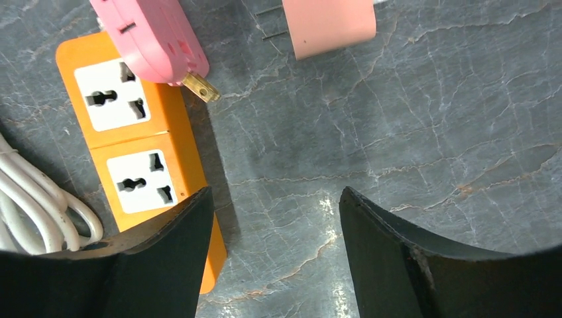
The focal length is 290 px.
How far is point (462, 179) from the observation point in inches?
7.14

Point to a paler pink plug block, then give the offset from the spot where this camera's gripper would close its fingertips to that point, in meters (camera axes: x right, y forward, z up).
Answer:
[328, 23], offset (0.025, -0.012, 0.083)

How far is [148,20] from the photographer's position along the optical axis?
11.0cm

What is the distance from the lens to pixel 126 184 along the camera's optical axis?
0.546 feet

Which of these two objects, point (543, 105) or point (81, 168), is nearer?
point (543, 105)

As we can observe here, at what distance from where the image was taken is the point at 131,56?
0.368 ft

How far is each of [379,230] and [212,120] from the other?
0.415ft

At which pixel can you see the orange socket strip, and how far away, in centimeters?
(142,159), 15.8 centimeters

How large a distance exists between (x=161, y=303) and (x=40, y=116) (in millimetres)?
177

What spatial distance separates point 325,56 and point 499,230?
0.161 metres

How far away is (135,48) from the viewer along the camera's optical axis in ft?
0.364

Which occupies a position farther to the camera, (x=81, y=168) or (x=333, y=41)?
(x=81, y=168)

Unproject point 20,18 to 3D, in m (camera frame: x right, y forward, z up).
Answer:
(-0.157, 0.173, 0.086)

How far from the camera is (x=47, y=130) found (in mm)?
190

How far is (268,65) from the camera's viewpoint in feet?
0.561

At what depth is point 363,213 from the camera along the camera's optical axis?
10.7 cm

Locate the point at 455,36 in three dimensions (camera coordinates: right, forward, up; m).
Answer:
(0.100, 0.161, 0.070)

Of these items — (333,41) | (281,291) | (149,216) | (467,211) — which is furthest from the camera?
(281,291)

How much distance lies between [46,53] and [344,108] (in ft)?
0.617
